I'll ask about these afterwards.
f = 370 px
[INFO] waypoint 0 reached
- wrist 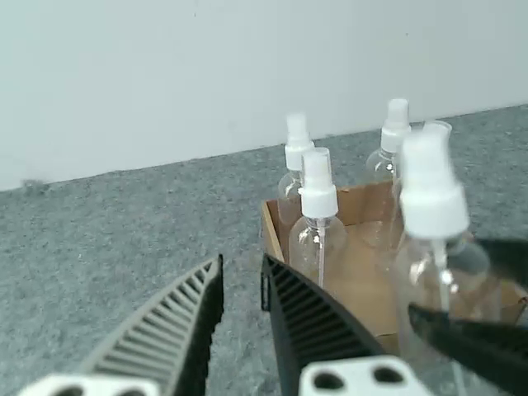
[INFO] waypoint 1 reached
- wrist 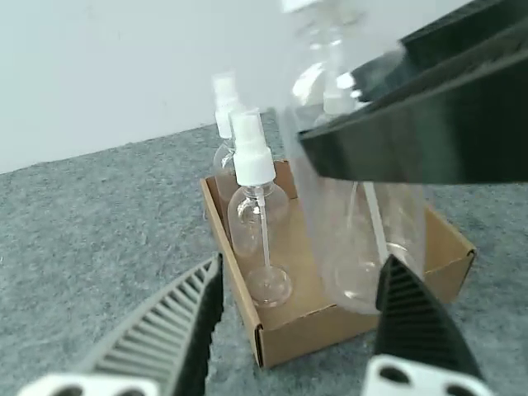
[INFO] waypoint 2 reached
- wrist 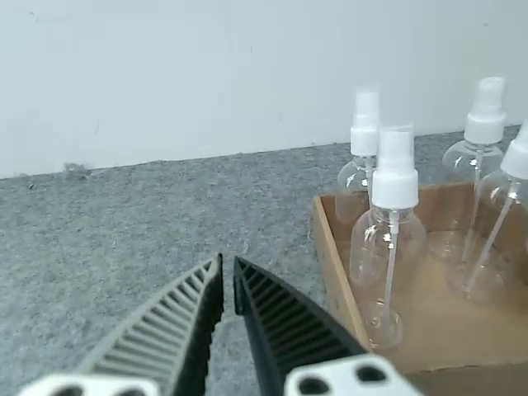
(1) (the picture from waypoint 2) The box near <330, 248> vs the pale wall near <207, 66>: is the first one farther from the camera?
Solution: no
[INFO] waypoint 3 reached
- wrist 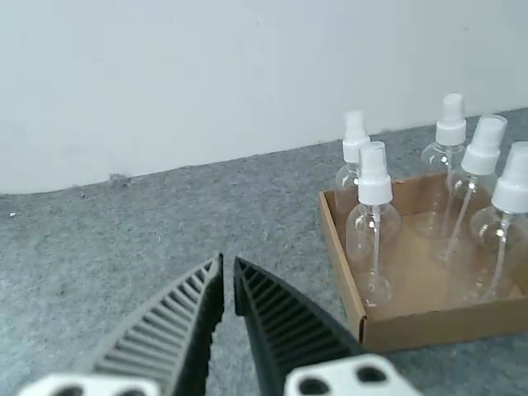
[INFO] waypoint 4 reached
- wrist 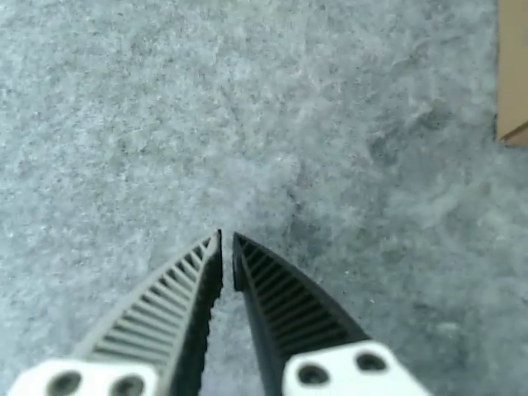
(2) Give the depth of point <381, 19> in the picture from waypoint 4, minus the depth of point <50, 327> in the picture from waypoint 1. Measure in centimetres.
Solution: -10.9 cm
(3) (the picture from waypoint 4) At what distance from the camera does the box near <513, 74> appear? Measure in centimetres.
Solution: 14.1 cm
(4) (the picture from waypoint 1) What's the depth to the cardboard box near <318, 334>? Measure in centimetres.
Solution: 22.7 cm
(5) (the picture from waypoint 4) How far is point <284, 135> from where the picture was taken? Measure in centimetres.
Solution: 15.1 cm
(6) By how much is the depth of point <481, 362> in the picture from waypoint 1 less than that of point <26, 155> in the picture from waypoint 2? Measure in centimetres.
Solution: 29.6 cm
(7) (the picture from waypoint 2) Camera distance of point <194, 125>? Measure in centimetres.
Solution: 51.3 cm
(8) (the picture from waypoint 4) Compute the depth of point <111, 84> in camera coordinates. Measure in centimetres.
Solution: 16.1 cm
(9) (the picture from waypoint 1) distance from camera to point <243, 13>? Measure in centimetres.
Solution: 47.5 cm
